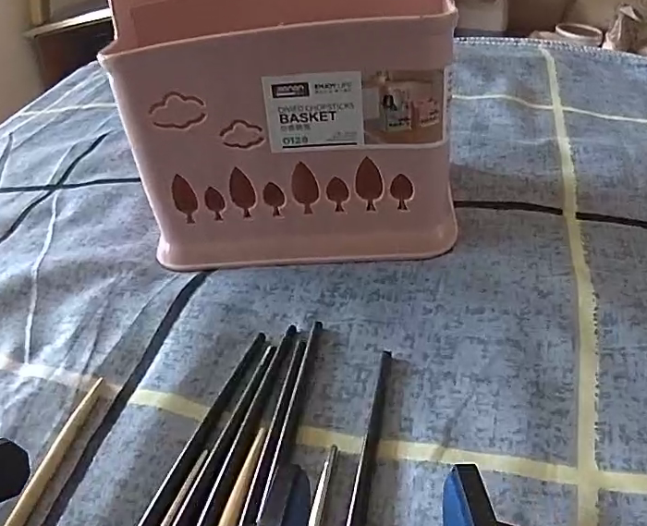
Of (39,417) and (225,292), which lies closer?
(39,417)

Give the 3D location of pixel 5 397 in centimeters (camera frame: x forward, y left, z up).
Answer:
(21.2, 13.8, -5.3)

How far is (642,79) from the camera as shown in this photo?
16.74 inches

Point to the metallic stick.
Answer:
(320, 515)

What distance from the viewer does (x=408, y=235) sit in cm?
25.6

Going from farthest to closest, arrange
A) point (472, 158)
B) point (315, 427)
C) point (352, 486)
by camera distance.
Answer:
point (472, 158), point (315, 427), point (352, 486)

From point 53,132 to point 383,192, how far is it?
36.4 cm

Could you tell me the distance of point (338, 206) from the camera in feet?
0.83

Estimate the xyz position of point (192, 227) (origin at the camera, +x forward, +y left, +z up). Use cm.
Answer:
(26.4, 6.2, 1.7)

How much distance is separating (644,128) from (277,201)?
275 millimetres

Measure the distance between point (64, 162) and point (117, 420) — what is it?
0.27 m

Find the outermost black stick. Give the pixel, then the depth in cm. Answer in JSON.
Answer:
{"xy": [366, 459], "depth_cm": 17.1}

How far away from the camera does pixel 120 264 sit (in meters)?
0.27

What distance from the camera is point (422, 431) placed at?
0.583ft

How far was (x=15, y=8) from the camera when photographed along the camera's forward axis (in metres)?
1.25

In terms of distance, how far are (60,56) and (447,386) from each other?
161.3cm

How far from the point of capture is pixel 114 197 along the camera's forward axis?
33.6 cm

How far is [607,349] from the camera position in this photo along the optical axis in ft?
0.63

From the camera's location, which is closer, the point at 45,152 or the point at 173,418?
the point at 173,418
